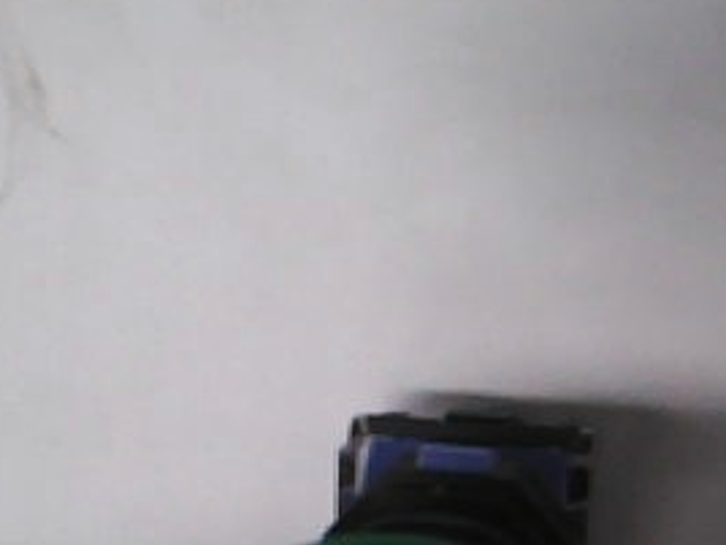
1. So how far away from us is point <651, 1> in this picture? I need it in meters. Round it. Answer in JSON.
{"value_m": 0.17}
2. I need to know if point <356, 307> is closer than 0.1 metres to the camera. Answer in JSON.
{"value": false}
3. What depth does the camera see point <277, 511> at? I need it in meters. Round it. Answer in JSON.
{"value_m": 0.18}
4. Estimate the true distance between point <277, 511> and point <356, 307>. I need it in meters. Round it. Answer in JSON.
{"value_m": 0.03}
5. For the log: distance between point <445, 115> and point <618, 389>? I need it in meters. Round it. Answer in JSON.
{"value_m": 0.04}
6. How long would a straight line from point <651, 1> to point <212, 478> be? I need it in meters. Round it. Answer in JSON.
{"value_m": 0.09}
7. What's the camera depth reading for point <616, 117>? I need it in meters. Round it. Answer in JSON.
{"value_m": 0.17}
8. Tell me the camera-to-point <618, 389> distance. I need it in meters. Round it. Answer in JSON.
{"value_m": 0.17}
